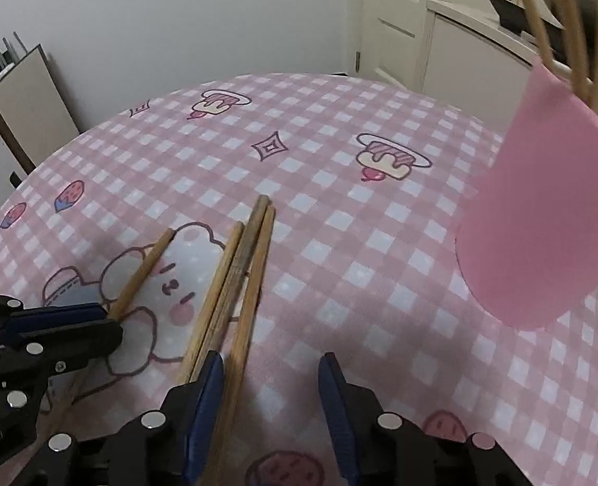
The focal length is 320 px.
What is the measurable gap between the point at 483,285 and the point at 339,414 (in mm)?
99

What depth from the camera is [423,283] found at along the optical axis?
0.147m

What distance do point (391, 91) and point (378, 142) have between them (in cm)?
9.2

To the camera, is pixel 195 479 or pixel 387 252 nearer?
pixel 195 479

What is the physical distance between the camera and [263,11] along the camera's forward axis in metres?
1.153

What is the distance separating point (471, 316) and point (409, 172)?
0.322 ft

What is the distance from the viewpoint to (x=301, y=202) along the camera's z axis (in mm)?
178

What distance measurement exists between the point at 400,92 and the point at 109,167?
0.837ft

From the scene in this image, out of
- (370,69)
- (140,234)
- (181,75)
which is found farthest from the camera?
(370,69)

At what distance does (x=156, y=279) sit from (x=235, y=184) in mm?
73

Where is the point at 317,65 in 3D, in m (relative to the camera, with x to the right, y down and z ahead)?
(0.114, -0.918, 1.476)

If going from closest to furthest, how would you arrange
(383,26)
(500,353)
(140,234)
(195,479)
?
(195,479) < (500,353) < (140,234) < (383,26)

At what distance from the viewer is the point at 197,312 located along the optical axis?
138 mm

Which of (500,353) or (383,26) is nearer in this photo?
(500,353)

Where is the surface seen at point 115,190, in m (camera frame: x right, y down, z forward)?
(-0.122, -0.039, 0.190)

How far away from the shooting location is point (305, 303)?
14.1 centimetres

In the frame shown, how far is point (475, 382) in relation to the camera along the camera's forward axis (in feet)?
0.385

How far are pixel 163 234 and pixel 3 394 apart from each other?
121 millimetres

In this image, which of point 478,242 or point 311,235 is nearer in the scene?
point 478,242

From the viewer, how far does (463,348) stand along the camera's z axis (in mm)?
127

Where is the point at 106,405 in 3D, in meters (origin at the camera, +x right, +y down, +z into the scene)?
(-0.085, 0.071, 0.110)

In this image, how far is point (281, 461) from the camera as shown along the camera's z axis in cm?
10.1
